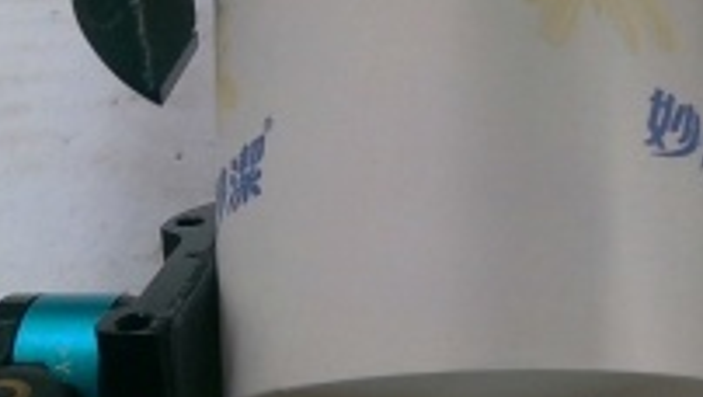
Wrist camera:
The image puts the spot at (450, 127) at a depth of 57 mm.
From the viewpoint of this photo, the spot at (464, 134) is 57 mm away.
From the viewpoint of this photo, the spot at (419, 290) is 55 mm away.
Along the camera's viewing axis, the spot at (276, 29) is 65 mm out.
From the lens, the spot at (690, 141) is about 61 mm away.
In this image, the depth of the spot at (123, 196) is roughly 240 mm.
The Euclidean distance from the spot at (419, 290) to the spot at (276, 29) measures 26 mm.
